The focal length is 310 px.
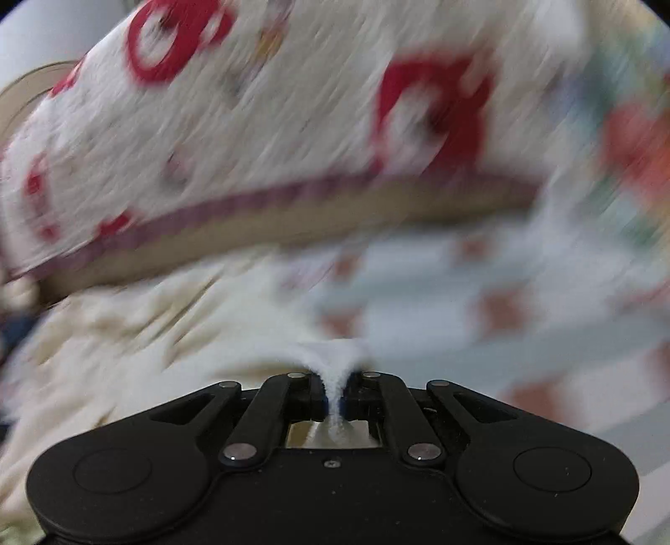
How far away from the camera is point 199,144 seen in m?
0.443

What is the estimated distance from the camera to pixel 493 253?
382 millimetres

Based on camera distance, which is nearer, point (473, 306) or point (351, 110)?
point (473, 306)

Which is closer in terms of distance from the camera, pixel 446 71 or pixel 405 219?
pixel 446 71

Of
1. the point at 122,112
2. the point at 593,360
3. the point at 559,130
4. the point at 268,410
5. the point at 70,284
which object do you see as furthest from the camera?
the point at 70,284

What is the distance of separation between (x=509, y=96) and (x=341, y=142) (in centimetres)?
27.2

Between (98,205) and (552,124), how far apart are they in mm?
836

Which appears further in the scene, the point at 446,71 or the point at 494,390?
the point at 446,71

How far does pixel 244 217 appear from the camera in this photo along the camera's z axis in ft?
1.740

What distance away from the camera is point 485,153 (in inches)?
16.20

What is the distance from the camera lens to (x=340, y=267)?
0.430m

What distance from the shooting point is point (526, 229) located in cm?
40.2

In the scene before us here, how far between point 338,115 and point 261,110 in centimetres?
11.8

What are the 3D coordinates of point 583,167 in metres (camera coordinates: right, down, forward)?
(0.356, -0.176, 0.310)

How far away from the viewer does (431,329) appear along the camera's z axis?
316 mm

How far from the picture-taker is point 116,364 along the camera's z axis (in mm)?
358

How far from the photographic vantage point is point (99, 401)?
1.027 ft

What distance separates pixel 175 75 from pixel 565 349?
2.107ft

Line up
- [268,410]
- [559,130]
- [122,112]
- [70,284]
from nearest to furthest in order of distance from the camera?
[268,410], [559,130], [122,112], [70,284]

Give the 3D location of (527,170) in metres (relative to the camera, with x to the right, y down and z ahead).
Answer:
(0.312, -0.194, 0.401)

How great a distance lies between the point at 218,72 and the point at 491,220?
48.1 centimetres

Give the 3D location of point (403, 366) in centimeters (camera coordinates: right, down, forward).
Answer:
(6.8, 7.1, 28.8)

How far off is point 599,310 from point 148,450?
40.9 cm
